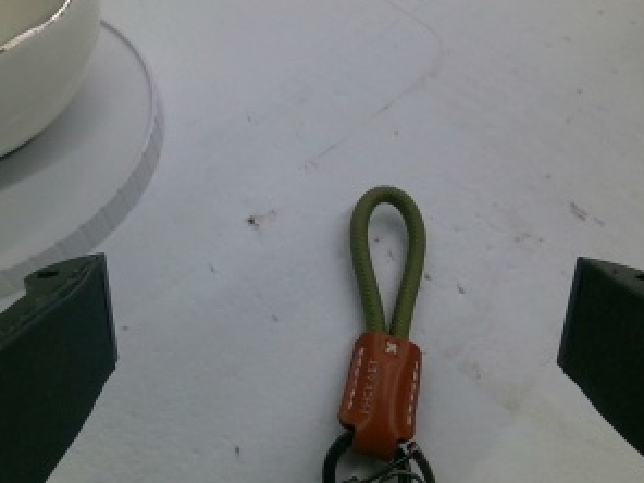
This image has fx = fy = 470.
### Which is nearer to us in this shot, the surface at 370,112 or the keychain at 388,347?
The keychain at 388,347.

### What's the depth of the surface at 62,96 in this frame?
Roughly 16.4cm.

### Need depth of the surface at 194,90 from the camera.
Roughly 23.1cm.

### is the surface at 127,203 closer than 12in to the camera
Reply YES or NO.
YES.

